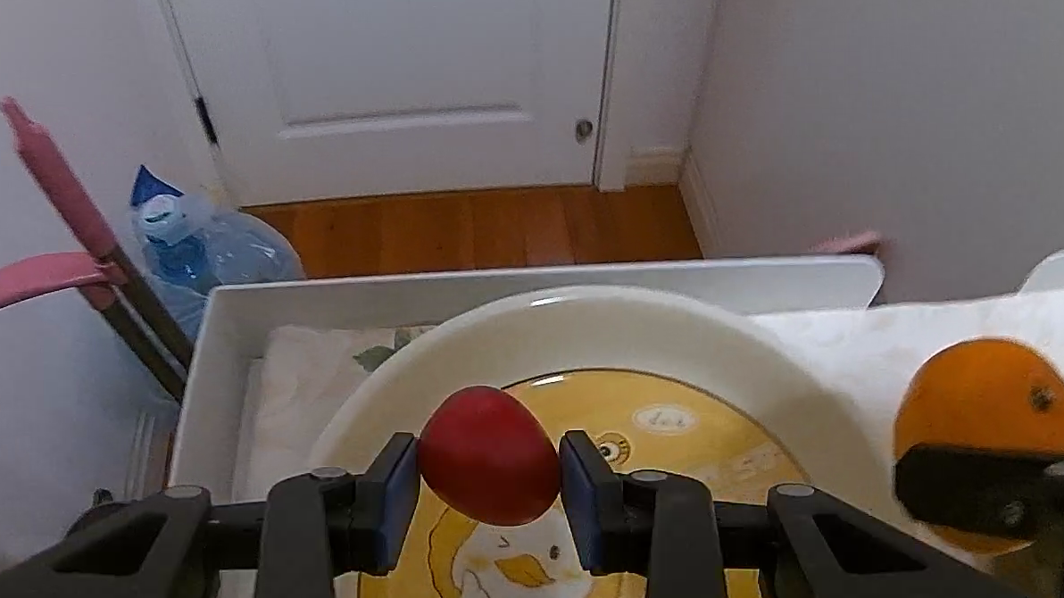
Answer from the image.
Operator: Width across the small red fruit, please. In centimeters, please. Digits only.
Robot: 3.3
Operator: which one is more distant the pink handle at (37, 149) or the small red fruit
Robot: pink handle
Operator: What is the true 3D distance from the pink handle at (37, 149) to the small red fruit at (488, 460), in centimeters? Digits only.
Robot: 28.6
